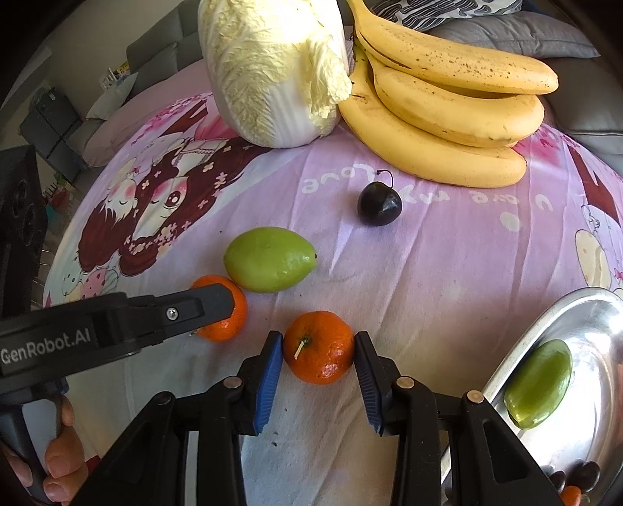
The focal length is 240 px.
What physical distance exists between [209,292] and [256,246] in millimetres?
35

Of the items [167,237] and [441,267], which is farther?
[167,237]

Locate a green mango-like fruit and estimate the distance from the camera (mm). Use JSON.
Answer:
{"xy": [270, 258], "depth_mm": 124}

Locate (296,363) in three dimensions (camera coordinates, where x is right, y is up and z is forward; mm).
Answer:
(-9, -43, 110)

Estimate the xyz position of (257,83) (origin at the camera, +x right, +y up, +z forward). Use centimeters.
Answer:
(-3.8, 12.5, 11.5)

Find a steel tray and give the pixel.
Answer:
(584, 311)

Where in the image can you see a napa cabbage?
[272,65]

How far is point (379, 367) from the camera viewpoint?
8.9cm

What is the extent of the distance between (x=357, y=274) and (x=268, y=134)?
13.5 cm

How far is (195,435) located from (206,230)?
15.7 centimetres

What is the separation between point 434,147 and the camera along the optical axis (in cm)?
13.8

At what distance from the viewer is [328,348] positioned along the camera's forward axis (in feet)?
0.348

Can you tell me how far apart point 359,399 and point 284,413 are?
0.043 meters

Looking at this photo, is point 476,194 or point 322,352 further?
point 476,194

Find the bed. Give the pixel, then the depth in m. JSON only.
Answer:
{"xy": [447, 272], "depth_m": 0.127}

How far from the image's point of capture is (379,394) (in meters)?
0.073

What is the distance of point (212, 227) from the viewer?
179mm

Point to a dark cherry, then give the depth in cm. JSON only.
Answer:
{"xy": [379, 204], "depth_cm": 13.7}

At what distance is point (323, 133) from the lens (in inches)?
7.44

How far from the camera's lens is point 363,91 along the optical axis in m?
0.138

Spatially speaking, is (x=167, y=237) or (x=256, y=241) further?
(x=167, y=237)

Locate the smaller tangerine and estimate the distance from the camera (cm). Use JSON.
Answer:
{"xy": [318, 346], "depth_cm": 10.7}

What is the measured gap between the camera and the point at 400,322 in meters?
0.124
